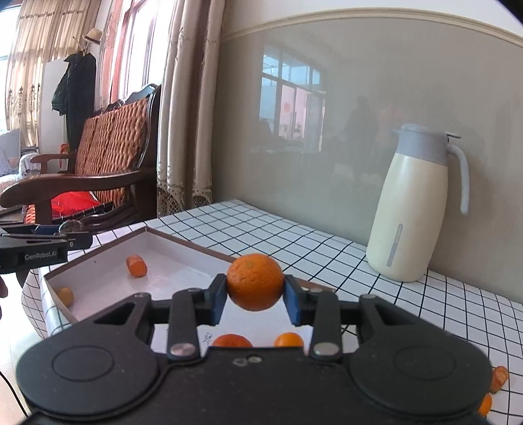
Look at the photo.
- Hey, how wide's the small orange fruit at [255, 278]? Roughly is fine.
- 3 centimetres.
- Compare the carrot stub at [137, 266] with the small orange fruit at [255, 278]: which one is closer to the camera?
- The small orange fruit.
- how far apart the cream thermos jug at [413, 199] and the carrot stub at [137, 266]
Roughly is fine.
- 44 centimetres.
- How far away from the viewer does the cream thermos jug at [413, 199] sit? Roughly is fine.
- 33 centimetres.
